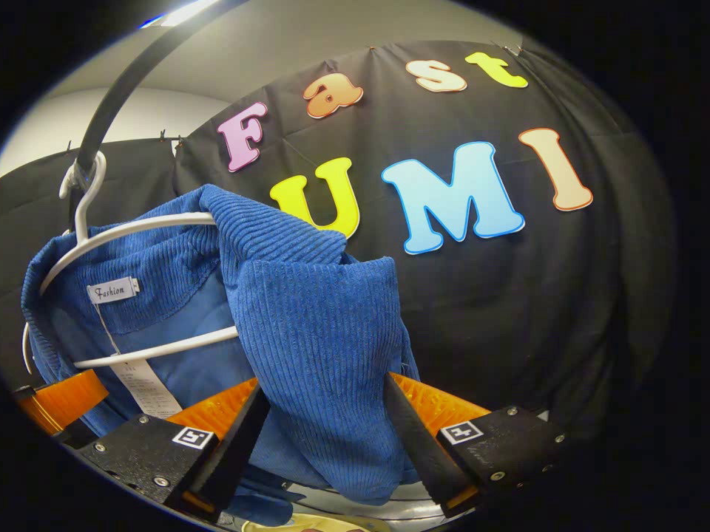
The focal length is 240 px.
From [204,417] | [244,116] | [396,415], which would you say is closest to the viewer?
[204,417]

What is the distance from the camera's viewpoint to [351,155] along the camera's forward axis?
0.67 meters

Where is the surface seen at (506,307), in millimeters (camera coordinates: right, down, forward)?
(436, 126, 566)

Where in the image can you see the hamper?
(286, 526)

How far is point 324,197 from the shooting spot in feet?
2.39

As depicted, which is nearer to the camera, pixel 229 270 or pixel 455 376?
pixel 229 270

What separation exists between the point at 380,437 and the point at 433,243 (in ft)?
1.89

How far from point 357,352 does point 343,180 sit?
67.5 centimetres

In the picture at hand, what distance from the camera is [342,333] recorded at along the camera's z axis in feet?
0.36

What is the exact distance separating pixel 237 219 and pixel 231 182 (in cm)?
94.1

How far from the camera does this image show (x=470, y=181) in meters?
0.56

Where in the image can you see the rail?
[123,89]

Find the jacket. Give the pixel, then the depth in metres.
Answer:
(315, 332), 0.103 metres

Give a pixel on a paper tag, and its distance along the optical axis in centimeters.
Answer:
(146,384), 10.2 centimeters

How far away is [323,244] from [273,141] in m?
0.87

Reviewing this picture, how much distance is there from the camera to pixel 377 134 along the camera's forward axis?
624 mm

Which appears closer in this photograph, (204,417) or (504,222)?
(204,417)

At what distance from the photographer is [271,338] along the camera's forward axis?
98 millimetres

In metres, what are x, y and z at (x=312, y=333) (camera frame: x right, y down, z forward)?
(-0.019, 0.035, 0.102)

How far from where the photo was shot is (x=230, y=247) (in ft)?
0.34

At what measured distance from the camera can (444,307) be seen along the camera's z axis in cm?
62.4
